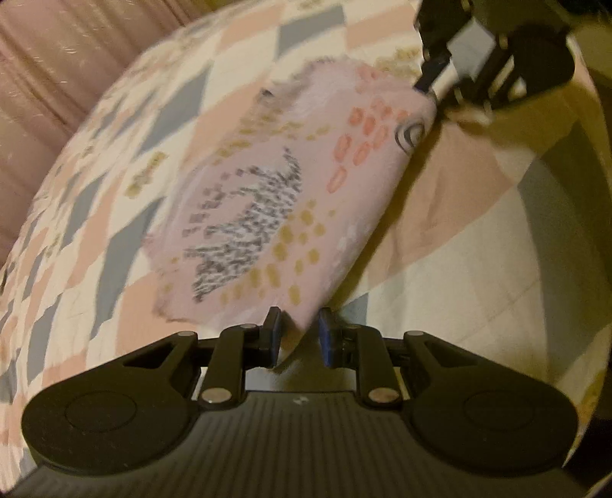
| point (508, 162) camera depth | 16.0cm |
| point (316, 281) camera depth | 16.7cm |
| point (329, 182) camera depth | 19.5cm |
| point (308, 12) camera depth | 41.6cm |
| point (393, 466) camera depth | 3.6cm |
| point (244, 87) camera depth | 36.3cm |
